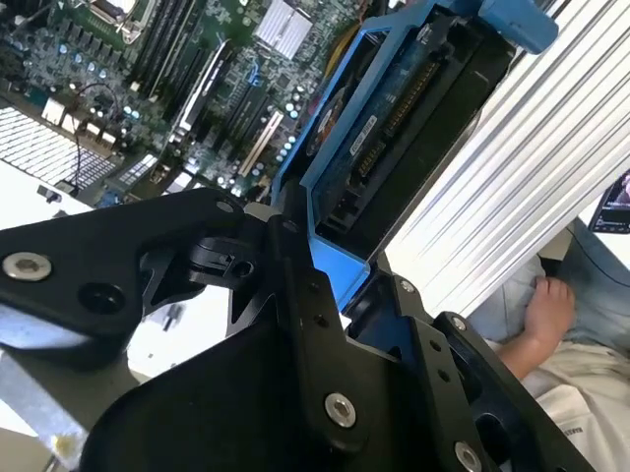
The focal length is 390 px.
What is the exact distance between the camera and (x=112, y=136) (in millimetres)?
431

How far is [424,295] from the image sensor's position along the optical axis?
58.4 centimetres

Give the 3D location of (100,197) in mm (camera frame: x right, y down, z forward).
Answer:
(-192, -34, 348)

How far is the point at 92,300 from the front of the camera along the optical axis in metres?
0.068

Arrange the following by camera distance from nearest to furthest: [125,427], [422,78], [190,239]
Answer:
[125,427] → [190,239] → [422,78]

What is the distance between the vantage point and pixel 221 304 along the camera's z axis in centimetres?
58.9

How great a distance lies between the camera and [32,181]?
12.33 inches

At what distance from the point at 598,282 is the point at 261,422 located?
3.248ft

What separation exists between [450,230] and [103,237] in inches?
19.98

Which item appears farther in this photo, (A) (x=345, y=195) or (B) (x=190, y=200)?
(A) (x=345, y=195)

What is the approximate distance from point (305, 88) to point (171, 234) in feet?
1.211

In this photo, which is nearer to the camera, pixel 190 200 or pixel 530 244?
pixel 190 200

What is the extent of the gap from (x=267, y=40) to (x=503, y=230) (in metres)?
0.387

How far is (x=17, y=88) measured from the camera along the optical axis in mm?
413

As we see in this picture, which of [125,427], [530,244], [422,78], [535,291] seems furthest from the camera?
[535,291]

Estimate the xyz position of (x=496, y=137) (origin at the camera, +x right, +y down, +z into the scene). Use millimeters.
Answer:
(222, -120, 471)

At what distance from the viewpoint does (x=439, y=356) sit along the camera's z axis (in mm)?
90

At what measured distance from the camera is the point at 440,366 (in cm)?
8.7

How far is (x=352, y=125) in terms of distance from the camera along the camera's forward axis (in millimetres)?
145

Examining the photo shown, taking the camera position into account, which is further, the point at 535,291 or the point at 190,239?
the point at 535,291

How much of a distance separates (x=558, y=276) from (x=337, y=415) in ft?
3.403

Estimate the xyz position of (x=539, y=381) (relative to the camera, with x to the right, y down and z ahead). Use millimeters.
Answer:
(421, 272, 718)

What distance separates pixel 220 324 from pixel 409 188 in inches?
21.13
